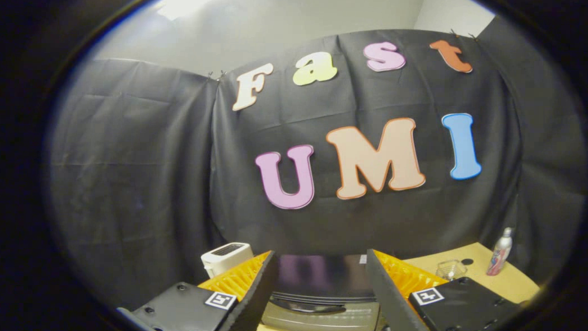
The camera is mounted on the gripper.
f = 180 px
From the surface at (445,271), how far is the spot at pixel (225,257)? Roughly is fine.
75 cm
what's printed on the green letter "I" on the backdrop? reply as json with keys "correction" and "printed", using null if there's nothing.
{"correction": "the letter I is blue, not green", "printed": null}
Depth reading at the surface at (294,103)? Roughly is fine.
Its depth is about 83 cm.
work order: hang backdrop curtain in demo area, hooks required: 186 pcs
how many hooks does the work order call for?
the work order calls for 186 pcs of hooks.
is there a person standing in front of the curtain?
no, nobody's there
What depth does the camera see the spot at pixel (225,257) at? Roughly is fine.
Estimated at 55 cm.
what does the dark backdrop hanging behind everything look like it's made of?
black fabric
